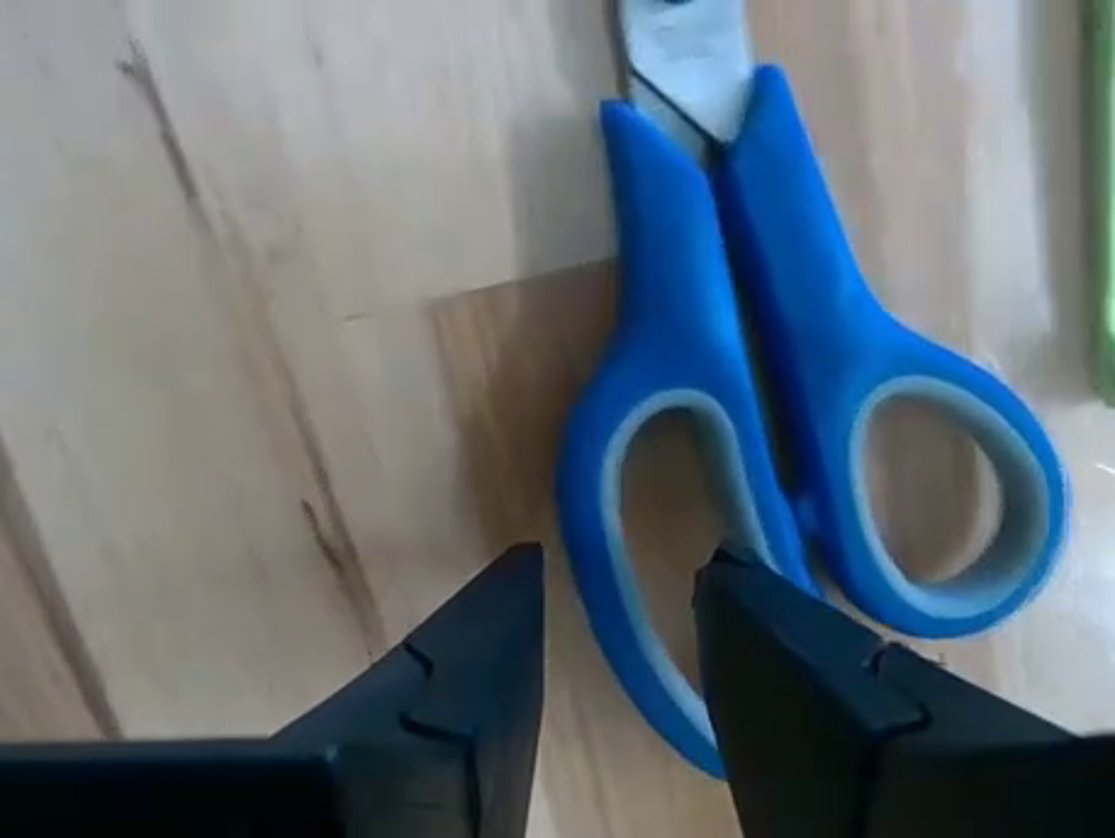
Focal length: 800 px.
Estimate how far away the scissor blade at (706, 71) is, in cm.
10.7
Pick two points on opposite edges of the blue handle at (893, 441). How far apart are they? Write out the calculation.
Physical size ≈ 7.2 cm
Edge pixels: (726, 215), (1016, 607)
Size in pixels = √((1016 − 726)² + (607 − 215)²) = 488 px
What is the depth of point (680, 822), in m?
0.13
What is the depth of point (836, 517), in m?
0.11
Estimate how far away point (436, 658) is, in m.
0.07
